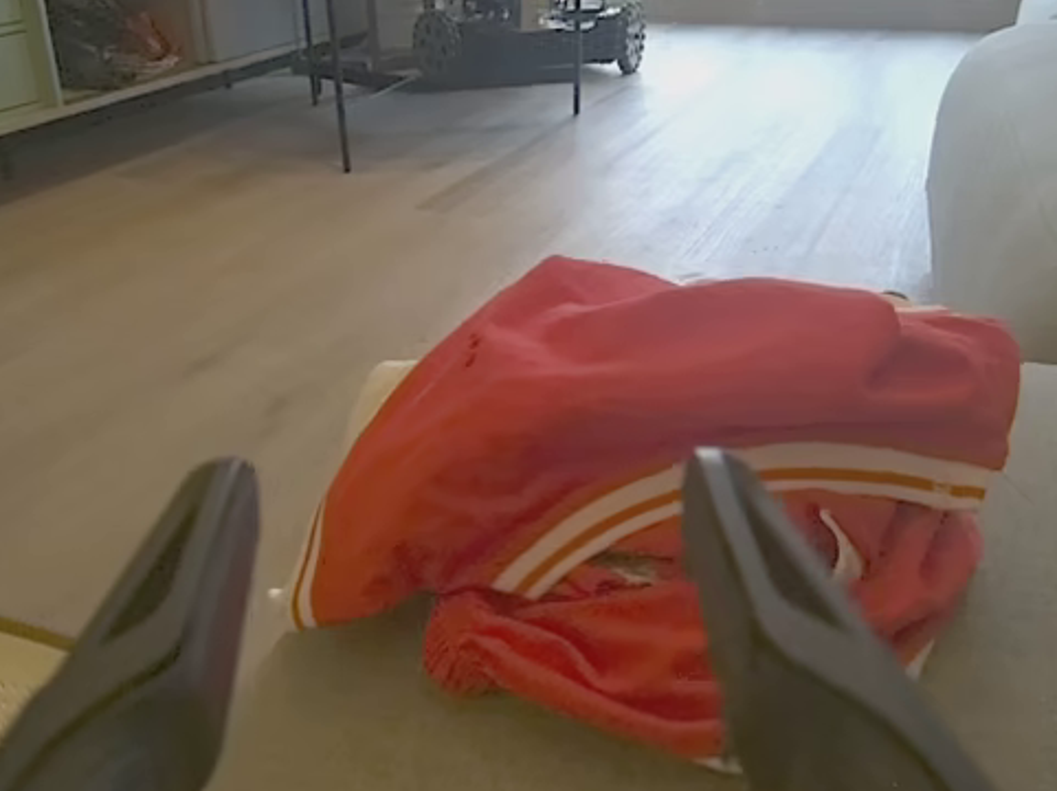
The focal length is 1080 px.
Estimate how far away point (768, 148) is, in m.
2.10
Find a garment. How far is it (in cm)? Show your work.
Pixel: (495, 517)
Edge pixels: (593, 722), (717, 282)
Size in pixels = √((717 − 593)² + (722 − 282)²) = 457 px
Actual size ≈ 13.3 cm
Distance from the camera = focal length × actual size / size in pixels = 1080 × 13.3 / 457 = 31.4 cm
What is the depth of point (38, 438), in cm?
120.9
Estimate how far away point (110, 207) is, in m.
2.01
